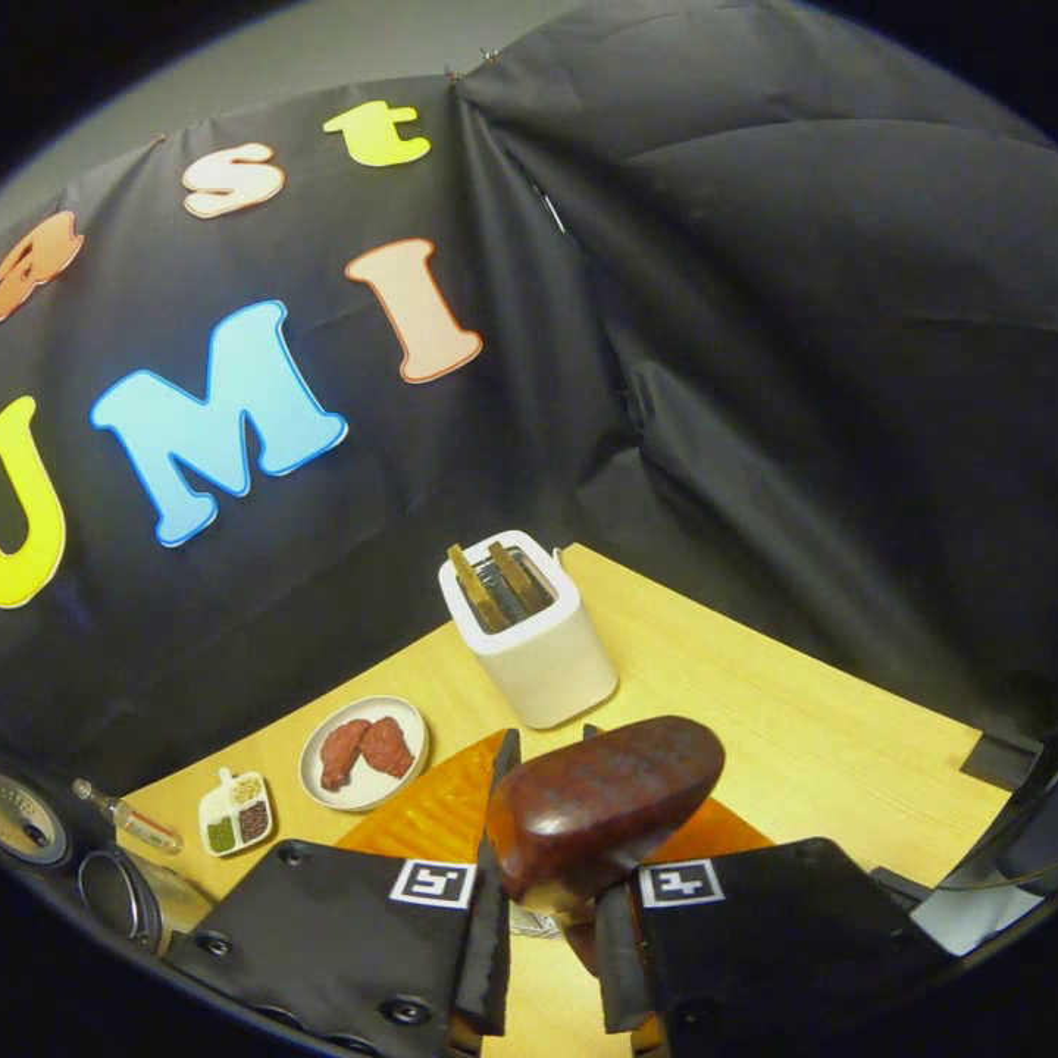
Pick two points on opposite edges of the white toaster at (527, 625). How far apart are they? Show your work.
Actual size ≈ 12.1 cm
Endpoints: (473, 656), (581, 596)
Size in pixels = √((581 - 473)² + (656 - 596)²) = 124 px
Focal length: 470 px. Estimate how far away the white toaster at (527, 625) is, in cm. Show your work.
Distance from the camera = focal length · actual size / size in pixels = 470 · 12.1 / 124 = 45.9 cm
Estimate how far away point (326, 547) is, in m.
0.718
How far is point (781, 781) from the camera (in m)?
0.344
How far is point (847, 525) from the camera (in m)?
0.714
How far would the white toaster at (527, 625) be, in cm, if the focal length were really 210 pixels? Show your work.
Distance from the camera = focal length · actual size / size in pixels = 210 · 12.1 / 124 = 20.5 cm
